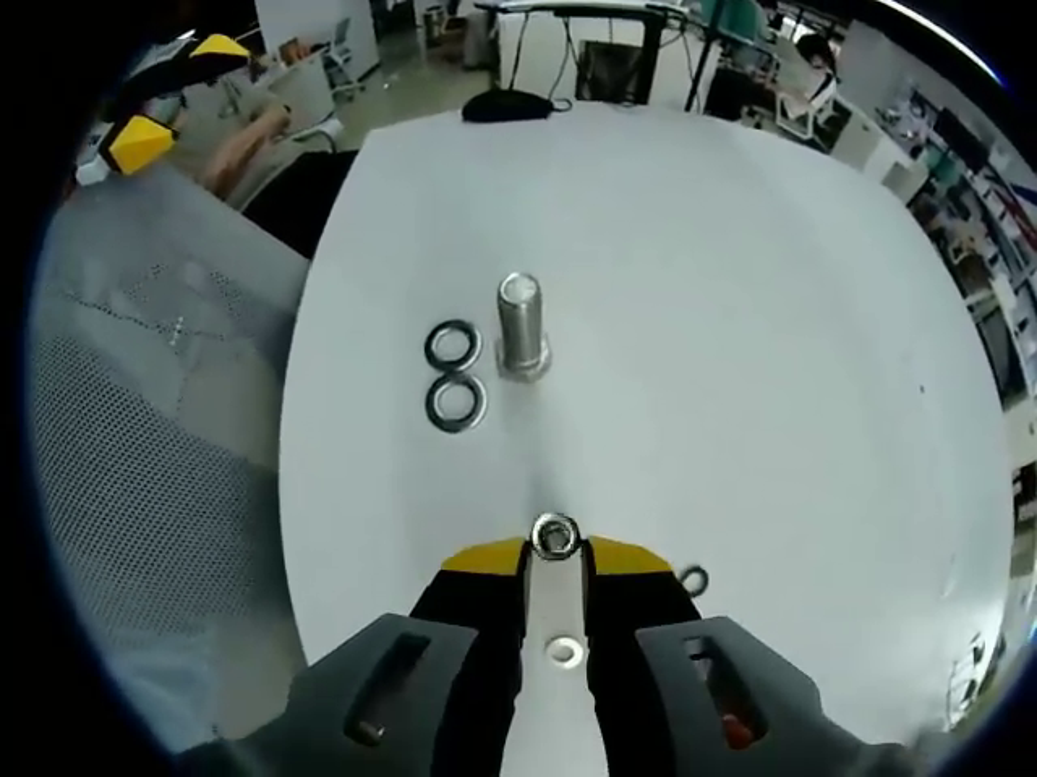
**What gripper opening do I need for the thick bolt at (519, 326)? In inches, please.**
0.7 inches.

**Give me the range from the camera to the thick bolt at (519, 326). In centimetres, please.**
14.9 centimetres.

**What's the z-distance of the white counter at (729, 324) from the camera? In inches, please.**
8.3 inches.

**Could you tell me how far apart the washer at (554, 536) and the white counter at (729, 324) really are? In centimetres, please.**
18.5 centimetres.

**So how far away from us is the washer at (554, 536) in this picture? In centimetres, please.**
12.3 centimetres.

